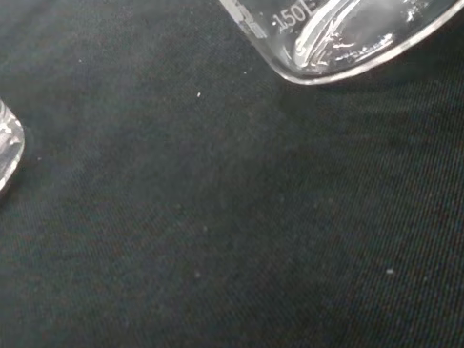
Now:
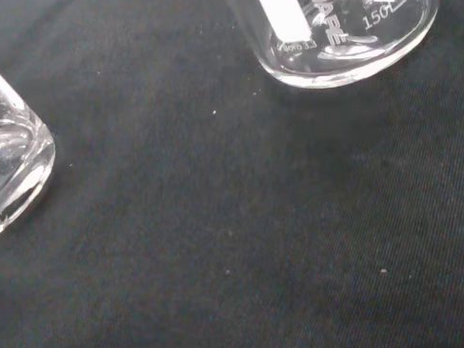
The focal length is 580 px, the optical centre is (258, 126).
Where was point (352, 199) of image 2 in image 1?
[352, 185]
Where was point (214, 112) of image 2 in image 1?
[199, 94]
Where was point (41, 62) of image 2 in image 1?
[24, 54]
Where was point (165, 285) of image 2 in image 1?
[123, 292]
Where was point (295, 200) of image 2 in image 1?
[284, 188]
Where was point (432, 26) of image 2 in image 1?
moved
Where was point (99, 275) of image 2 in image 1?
[51, 280]
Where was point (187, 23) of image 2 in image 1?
[178, 5]
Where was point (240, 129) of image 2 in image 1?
[226, 111]
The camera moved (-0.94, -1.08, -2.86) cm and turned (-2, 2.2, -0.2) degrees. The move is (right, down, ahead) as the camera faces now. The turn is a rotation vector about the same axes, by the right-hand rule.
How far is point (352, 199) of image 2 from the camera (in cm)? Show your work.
Same point in image 1: (352, 185)
Lens distortion: small
Without the rotation = (352, 185) rotated by (2, -2.2, 0.2) degrees = (329, 165)
Parallax in y = 165 − 199 = -34 px
Pixels from centre = 165 − 126 = 39 px
Depth = (focal length × move down − pixels from centre × move ahead) / parallax = (580 × (-1.08) − 39 × (-2.86)) / (-34) = (-626.4 − (-111.54)) / (-34) = -514.86 / (-34) = 15.1 cm
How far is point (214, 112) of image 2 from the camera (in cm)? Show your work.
Same point in image 1: (199, 94)
Lens distortion: small
Without the rotation = (199, 94) rotated by (2, -2.2, 0.2) degrees = (176, 73)
Parallax in y = 73 − 112 = -39 px
Pixels from centre = 73 − 126 = -53 px
Depth = (focal length × move down − pixels from centre × move ahead) / parallax = (580 × (-1.08) − (-53) × (-2.86)) / (-39) = (-626.4 − 151.58) / (-39) = -777.98 / (-39) = 19.9 cm
